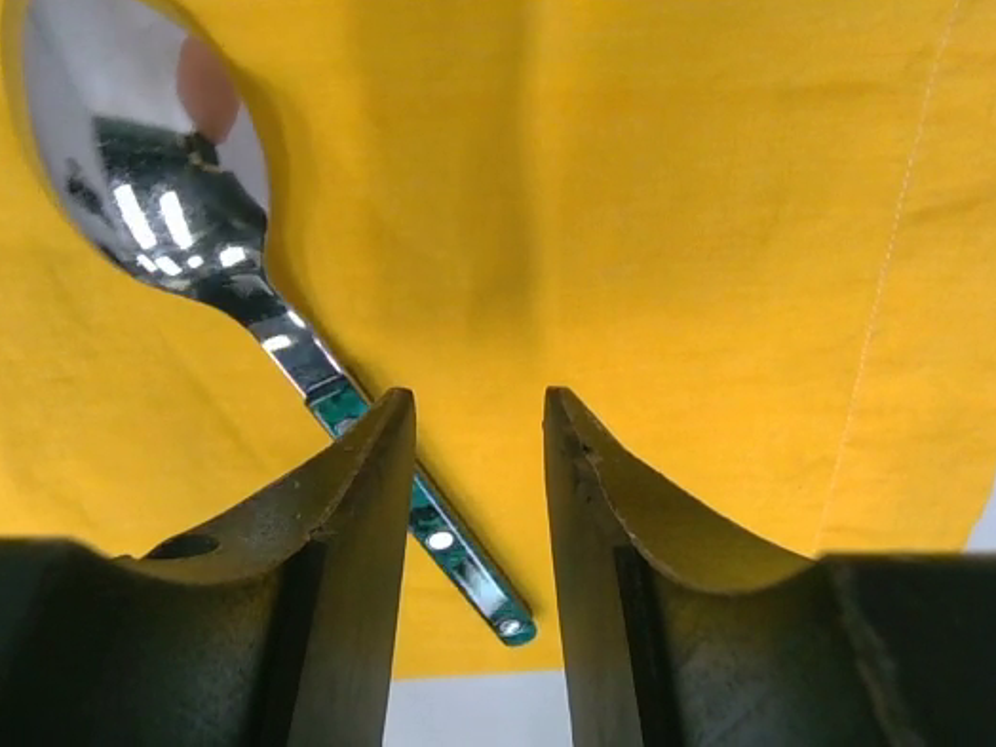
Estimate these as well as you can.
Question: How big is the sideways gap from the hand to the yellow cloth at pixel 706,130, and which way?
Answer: It comes to 4 centimeters to the right.

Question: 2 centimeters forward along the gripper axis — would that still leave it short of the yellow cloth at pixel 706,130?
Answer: Yes

